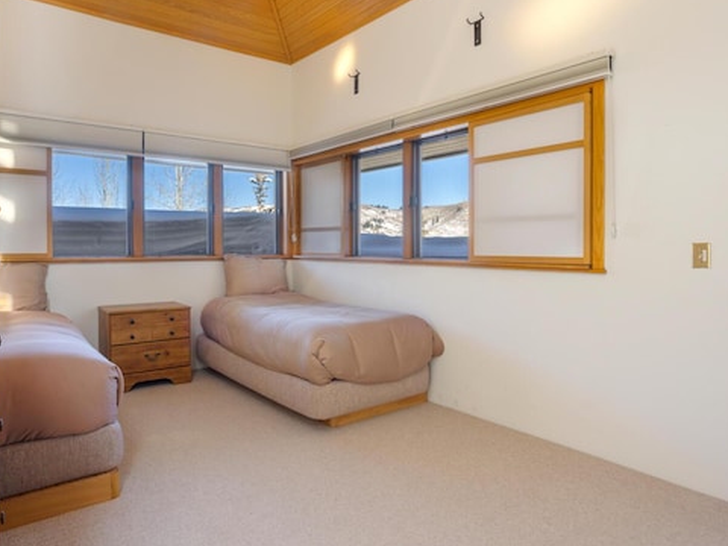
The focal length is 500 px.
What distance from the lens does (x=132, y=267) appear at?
4.07 m

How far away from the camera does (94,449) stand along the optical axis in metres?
2.04

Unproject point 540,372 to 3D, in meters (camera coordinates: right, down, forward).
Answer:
(0.99, 0.56, 2.97)

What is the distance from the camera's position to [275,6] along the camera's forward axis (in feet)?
14.4

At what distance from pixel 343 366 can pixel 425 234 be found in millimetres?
1369

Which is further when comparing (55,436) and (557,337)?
(557,337)

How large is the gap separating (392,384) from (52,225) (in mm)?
2819

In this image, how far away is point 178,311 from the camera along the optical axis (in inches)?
152

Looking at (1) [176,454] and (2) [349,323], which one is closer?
(1) [176,454]

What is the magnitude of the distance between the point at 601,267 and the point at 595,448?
0.93 m

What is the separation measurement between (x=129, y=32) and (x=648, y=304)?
13.7 feet

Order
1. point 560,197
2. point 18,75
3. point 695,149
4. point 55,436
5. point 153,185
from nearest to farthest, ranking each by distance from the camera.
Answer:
point 55,436, point 695,149, point 560,197, point 18,75, point 153,185

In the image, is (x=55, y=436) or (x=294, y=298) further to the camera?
(x=294, y=298)

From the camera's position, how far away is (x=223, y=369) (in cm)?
389

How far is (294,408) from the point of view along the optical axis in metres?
3.07

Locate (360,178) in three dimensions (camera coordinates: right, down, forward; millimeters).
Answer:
(-41, -842, 4426)

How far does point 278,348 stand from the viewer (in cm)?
318

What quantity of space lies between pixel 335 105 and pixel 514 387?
279cm

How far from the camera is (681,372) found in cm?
243

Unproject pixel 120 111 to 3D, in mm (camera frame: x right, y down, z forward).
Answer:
(-1999, -1326, 3928)

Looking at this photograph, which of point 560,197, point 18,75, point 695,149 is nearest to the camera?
point 695,149

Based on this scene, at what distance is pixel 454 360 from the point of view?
3.44 metres

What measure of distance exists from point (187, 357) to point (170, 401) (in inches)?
20.3
